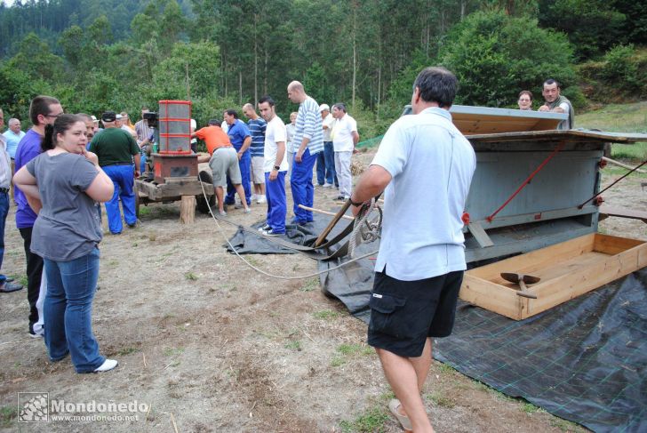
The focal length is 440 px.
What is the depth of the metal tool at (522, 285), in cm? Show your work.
Opposite edges: (500, 274), (539, 281)
True span across the view: about 37.9 cm
Span in the image = sqrt((539 - 500)^2 + (281 - 274)^2) = 40 px
Distance from the camera = focal length * true span / span in the image = 440 * 37.9 / 40 = 416.9 cm
